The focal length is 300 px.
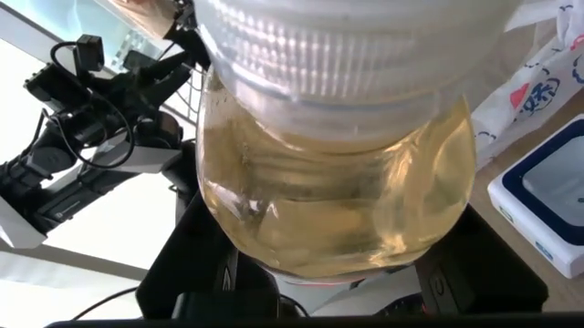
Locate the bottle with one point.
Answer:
[338,173]

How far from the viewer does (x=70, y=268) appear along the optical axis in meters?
1.357

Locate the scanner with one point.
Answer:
[557,200]

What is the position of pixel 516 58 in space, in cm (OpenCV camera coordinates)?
(26.5, -12.1, 34.5)

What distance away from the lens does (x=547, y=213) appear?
10.18 inches

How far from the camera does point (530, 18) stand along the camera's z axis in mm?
310

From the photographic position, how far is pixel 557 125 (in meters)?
0.301

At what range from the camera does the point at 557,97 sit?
0.277 metres

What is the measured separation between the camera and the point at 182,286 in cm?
6.9

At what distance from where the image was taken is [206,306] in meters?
0.063

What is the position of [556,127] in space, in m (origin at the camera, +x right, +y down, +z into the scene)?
(0.271, -0.036, 0.301)

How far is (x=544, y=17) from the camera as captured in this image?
0.295 metres
